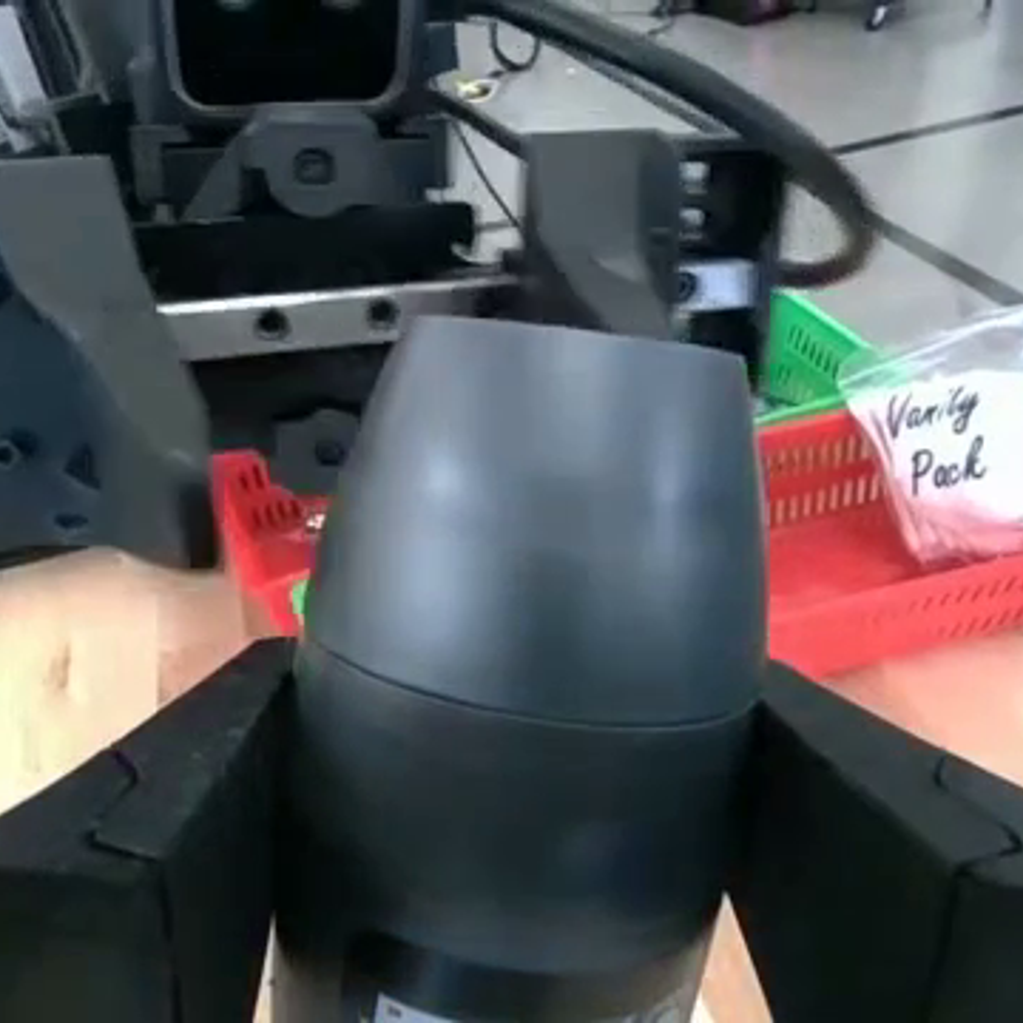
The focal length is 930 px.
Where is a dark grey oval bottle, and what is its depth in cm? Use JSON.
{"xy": [527, 640], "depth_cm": 7.1}
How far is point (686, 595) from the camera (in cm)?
7.3
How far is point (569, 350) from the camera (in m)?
0.073
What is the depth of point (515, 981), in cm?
7.5
